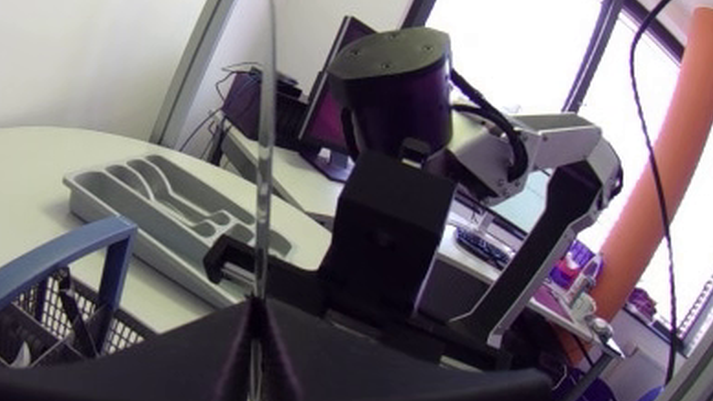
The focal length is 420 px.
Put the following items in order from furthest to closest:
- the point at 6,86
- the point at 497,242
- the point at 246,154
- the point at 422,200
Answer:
the point at 497,242 → the point at 246,154 → the point at 6,86 → the point at 422,200

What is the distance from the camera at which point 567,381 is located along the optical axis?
1.823 meters

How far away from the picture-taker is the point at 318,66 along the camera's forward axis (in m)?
2.171

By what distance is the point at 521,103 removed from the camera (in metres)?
2.431

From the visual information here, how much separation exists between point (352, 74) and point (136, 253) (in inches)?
19.12

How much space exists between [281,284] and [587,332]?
178.9 cm

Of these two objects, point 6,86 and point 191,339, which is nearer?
point 191,339

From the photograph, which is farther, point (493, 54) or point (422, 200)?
point (493, 54)

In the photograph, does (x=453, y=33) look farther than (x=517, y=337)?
Yes

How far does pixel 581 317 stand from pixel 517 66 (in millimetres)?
1508

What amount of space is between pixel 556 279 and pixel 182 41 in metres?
2.126

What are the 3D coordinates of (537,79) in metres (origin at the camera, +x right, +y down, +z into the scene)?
(1.183, -0.738, 2.387)

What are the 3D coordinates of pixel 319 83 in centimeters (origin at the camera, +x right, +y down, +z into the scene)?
(-11.1, -38.5, 132.9)

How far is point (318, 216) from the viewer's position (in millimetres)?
1143

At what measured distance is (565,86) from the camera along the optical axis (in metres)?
2.388

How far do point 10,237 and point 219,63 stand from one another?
1283mm

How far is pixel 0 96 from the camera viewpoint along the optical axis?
59.5 centimetres

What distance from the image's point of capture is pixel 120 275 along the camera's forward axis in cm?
27.4

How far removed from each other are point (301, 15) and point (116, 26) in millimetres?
1366

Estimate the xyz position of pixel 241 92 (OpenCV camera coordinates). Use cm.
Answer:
(-42.2, -40.9, 147.7)

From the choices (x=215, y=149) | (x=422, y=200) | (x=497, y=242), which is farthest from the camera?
(x=497, y=242)

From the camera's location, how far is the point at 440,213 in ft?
0.518

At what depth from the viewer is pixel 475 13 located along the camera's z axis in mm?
2278
